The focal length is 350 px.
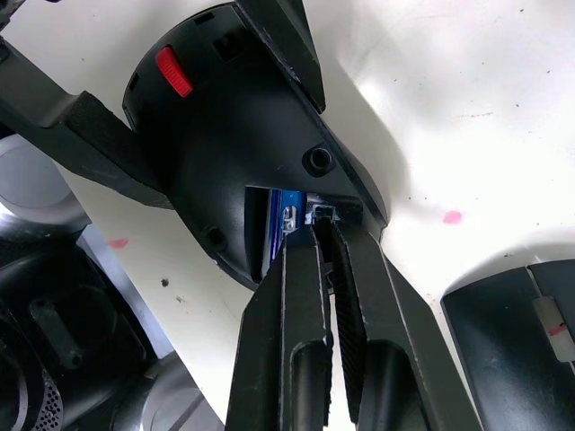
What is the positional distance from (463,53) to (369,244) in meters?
0.08

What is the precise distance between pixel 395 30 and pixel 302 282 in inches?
3.72

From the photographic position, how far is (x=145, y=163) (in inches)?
4.56

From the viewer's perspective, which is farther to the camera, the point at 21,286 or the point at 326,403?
the point at 21,286

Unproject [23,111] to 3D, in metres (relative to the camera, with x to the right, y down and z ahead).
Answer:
(-0.068, -0.026, 0.090)

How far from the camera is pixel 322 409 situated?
63 mm

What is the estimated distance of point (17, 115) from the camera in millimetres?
89

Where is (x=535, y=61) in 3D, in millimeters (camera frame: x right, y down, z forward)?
(78, -48, 110)

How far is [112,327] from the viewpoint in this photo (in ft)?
0.98

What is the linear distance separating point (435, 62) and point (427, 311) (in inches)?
3.45

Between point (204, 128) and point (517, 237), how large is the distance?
0.11m

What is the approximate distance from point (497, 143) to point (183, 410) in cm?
29.5

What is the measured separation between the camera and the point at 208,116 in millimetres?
106

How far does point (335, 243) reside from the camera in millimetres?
96

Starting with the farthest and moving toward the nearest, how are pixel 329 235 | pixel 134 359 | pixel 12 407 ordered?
pixel 134 359
pixel 12 407
pixel 329 235

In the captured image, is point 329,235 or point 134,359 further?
point 134,359

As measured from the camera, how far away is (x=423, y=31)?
11.6 centimetres

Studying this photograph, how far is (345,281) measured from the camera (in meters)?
0.07

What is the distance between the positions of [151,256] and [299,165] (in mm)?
83

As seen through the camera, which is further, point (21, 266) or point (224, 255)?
point (21, 266)

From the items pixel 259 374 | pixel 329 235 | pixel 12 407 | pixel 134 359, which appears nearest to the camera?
pixel 259 374

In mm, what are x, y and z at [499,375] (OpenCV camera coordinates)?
(69, 54, 114)

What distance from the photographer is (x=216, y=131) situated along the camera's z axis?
0.347 feet
